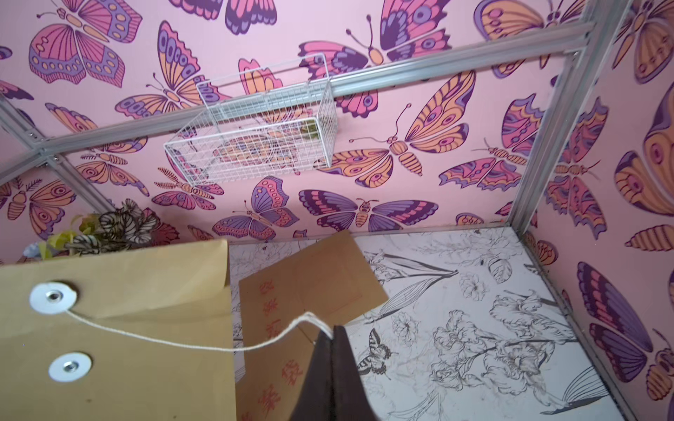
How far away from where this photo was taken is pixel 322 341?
0.276 feet

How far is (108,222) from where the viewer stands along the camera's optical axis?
0.541 metres

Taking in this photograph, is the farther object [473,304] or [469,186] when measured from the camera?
[469,186]

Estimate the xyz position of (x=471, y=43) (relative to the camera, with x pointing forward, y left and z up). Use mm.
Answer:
(412, -245, 265)

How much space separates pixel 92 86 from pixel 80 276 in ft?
1.906

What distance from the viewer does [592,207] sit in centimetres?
41.9

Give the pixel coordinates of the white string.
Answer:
[153,340]

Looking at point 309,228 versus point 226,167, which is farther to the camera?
point 309,228

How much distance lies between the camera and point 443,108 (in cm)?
48.5

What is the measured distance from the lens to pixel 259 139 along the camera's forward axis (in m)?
0.570

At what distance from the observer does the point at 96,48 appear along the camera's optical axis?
0.477 m

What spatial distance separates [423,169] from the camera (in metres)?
0.576

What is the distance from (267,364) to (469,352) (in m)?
0.402

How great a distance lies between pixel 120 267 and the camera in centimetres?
17.6

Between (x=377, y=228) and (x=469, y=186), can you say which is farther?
(x=377, y=228)

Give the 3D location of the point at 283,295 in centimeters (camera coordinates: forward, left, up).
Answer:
(60.7, 12.2, -21.3)

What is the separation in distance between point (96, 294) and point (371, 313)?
47.3cm

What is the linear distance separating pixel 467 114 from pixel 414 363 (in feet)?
1.551
